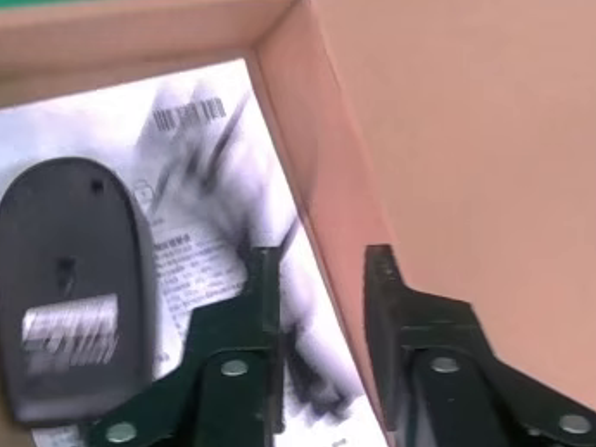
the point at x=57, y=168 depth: 0.299 m
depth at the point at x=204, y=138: 0.358 m
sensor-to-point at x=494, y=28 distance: 0.374 m
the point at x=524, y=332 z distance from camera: 0.347 m
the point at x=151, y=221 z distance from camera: 0.334 m
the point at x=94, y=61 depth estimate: 0.335 m
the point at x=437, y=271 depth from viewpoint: 0.336 m
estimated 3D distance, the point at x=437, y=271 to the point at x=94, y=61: 0.178 m
